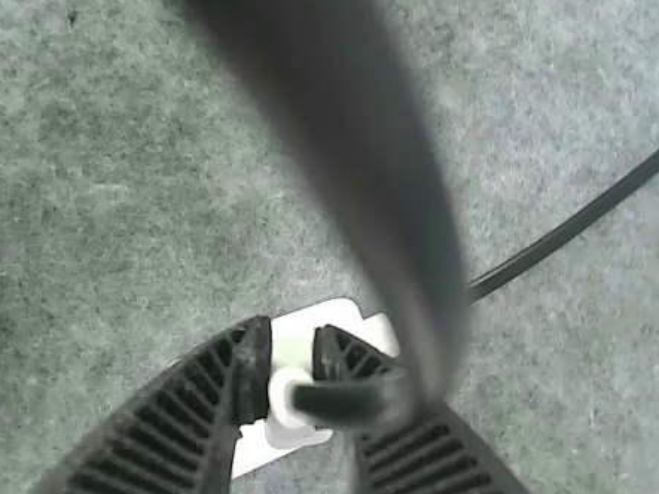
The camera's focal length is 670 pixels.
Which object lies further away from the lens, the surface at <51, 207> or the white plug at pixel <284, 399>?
the surface at <51, 207>
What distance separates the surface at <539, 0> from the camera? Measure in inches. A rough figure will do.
8 in
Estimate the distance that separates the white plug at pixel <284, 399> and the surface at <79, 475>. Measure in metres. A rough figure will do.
0.04 m
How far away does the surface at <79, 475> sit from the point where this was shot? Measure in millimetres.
88 mm
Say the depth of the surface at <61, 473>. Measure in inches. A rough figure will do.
3 in
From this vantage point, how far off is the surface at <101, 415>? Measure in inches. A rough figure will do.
7 in
